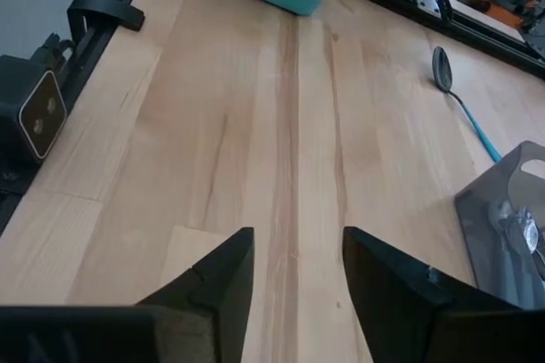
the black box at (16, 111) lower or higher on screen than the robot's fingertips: higher
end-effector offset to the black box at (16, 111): 6 inches left, 1 inch up, 3 inches forward
